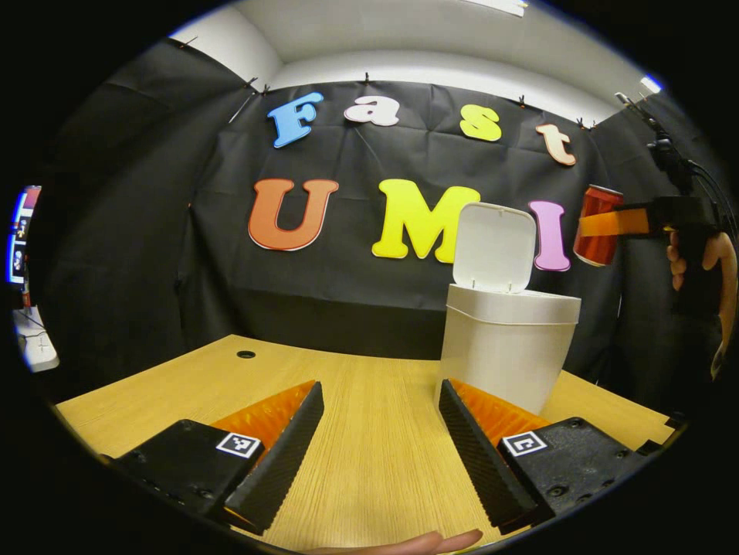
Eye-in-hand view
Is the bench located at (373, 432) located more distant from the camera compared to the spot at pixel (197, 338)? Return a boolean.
False

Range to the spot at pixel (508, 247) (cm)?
44.1 cm

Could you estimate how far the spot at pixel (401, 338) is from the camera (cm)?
71.0 cm

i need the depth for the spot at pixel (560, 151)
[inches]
27.1 in

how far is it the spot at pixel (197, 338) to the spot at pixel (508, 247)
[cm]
96.4 cm

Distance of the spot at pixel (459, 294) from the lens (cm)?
36.7 cm

